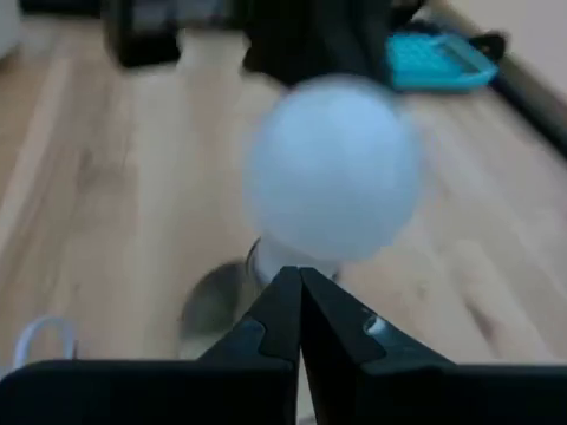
What depth would a depth sensor at the camera report for the surface at (147,112)?
A: 35.0 cm
B: 57.2 cm
C: 21.4 cm
D: 13.1 cm
A
the camera and the surface at (560,381) less than 5 cm apart?
A: Yes
B: No
A
How far away from the viewer does the surface at (228,146) sit?
A: 126.1 cm
B: 243.3 cm
C: 33.9 cm
D: 65.4 cm
C
Could you work out the distance between the surface at (228,146) and the surface at (314,381)?
A: 50.2 cm
B: 27.7 cm
B
What's the distance to the surface at (397,344) from the camera position?
A: 6.5 cm
B: 3.4 cm
C: 12.2 cm
A
Checking: how far is the surface at (145,119) from my camera right now?
A: 34.1 cm
B: 13.4 cm
C: 21.4 cm
A
So how far is the surface at (131,31) from the surface at (560,381)?
A: 25.1 cm
B: 15.1 cm
B
